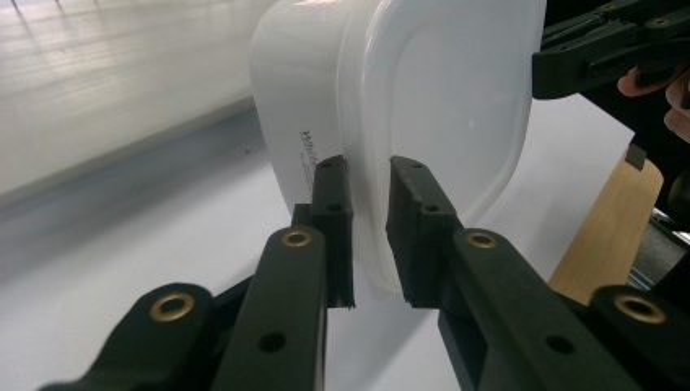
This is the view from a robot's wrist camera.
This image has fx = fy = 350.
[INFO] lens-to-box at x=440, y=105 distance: 143 millimeters.
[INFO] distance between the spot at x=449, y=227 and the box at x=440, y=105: 78 millimeters.
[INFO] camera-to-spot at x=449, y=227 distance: 80 millimeters.
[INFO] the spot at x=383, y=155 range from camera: 113 millimeters.
